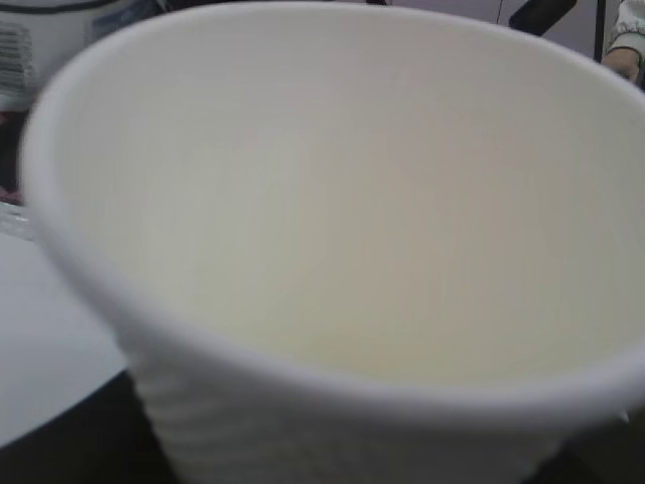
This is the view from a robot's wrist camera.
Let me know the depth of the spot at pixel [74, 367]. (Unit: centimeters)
Roughly 30.6 centimeters from the viewpoint.
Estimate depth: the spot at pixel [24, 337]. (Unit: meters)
It's 0.323 meters away.
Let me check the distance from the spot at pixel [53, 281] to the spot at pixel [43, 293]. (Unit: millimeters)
They're about 15 millimeters apart.
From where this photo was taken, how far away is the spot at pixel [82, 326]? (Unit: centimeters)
That's 33.6 centimeters.
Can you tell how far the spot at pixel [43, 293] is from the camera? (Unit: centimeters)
About 36.0 centimeters.
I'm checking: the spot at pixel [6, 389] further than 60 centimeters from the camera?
nope
